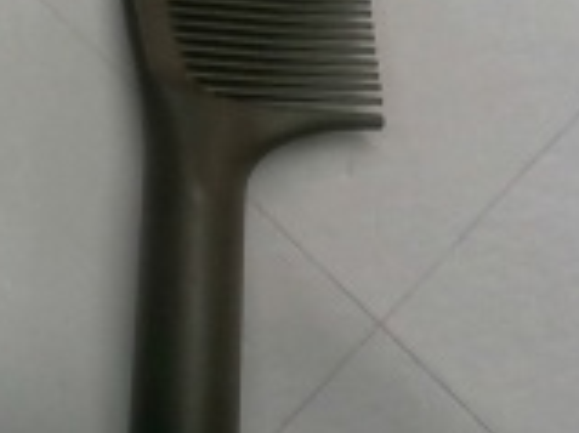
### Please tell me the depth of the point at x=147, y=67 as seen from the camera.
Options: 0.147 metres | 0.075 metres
0.147 metres

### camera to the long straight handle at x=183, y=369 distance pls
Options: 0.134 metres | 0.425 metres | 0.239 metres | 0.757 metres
0.134 metres

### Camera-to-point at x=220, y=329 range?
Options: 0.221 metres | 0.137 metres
0.137 metres

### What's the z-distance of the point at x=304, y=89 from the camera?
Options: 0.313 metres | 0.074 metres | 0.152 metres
0.152 metres

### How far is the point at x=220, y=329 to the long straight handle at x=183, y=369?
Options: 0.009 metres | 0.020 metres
0.009 metres

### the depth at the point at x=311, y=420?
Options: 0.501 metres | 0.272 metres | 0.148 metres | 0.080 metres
0.148 metres

